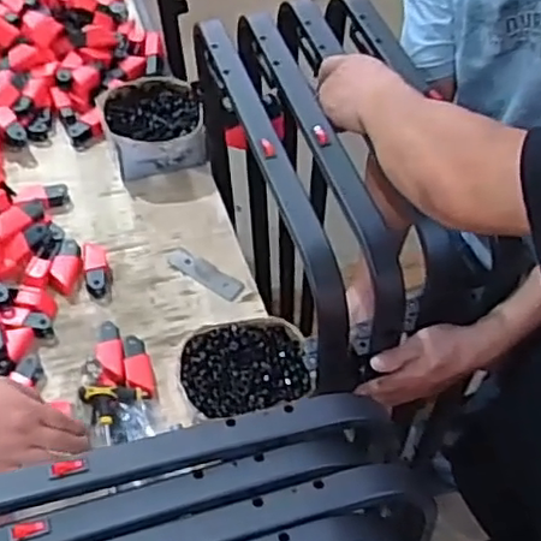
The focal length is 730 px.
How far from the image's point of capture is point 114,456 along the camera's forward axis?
553 millimetres

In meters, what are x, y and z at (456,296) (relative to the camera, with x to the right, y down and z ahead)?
(0.206, 0.031, 0.836)

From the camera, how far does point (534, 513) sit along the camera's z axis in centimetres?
83.7

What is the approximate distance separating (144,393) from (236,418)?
33.7 centimetres

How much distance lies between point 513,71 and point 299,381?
0.459 meters

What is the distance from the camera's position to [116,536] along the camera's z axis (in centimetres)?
52.7

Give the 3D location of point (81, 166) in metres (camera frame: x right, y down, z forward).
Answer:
(-0.311, -0.168, 1.175)

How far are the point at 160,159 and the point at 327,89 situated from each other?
37.2cm

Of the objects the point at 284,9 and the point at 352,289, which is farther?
the point at 284,9

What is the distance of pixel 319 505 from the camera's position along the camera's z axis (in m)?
0.550

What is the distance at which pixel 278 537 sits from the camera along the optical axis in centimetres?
53.2

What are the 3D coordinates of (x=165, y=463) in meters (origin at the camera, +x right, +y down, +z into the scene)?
(-0.083, 0.150, 0.557)

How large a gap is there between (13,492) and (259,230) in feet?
2.666

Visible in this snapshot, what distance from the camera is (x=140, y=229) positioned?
1.112 metres

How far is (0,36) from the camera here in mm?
1255

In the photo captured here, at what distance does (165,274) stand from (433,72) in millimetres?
456

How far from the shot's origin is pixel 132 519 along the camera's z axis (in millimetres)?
532

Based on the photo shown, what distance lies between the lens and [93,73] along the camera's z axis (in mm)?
1248

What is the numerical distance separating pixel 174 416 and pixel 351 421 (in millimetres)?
351
